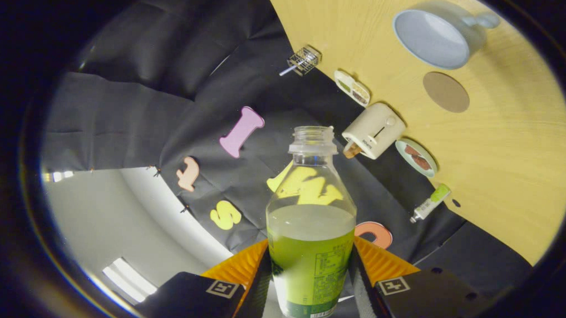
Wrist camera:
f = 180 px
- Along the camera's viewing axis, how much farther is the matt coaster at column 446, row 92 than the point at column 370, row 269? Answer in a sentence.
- Measured from the camera, the matt coaster at column 446, row 92 sits behind the point at column 370, row 269 by 153 millimeters.
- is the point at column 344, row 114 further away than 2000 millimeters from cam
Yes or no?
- no
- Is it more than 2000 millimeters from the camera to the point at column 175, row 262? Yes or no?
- no
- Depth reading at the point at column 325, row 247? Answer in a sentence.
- From the viewpoint of this photo, the point at column 325, row 247 is 89 millimeters away.
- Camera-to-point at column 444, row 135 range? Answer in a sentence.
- Along the camera's viewing axis, the point at column 444, row 135 is 345 millimeters out.
